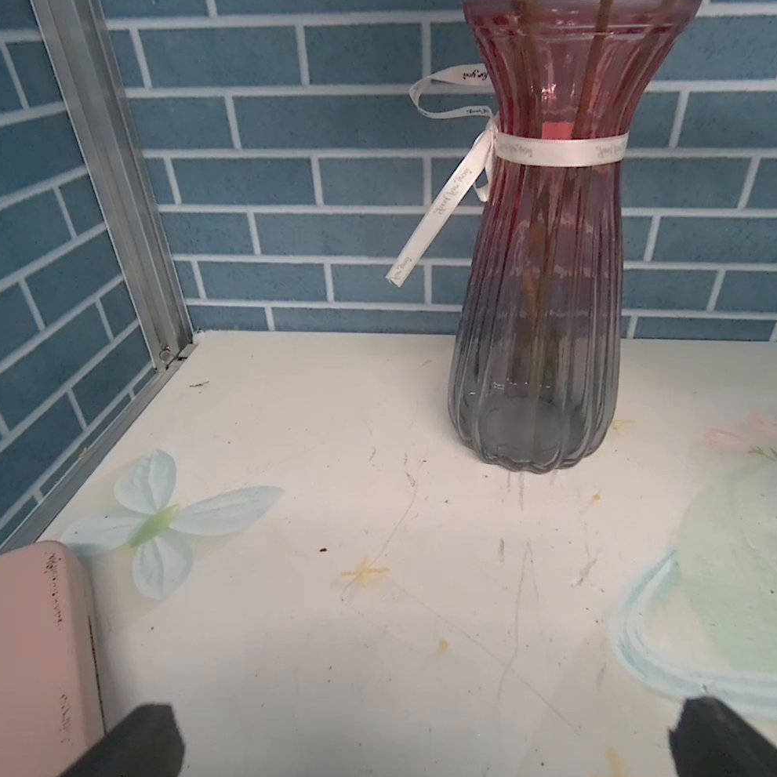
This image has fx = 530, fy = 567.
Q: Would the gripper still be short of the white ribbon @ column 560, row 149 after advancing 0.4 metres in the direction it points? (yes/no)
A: no
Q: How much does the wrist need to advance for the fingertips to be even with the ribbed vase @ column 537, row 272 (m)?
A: 0.201
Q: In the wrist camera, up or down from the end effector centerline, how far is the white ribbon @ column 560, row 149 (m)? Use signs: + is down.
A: -0.078
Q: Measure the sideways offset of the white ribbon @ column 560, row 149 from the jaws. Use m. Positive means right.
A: 0.060
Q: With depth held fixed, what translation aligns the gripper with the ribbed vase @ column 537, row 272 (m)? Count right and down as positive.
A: 0.056, -0.025
